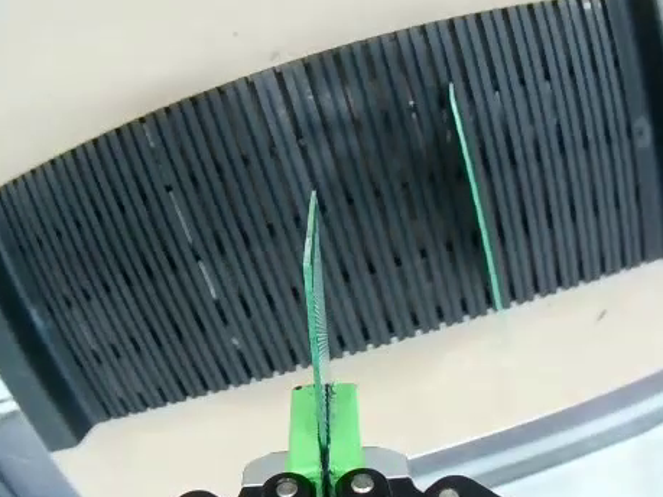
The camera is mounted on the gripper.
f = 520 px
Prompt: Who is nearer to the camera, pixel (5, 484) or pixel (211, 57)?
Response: pixel (211, 57)

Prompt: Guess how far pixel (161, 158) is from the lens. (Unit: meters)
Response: 0.279

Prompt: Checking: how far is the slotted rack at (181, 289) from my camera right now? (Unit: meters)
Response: 0.304

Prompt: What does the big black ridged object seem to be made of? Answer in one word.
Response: Plastic

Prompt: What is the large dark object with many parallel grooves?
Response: It is a slotted rack for holding thin, flat pieces upright.

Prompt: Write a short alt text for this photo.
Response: A gripper with bright green tips holds a thin greenish sheet over a black slotted rack that has another thin green piece in it.

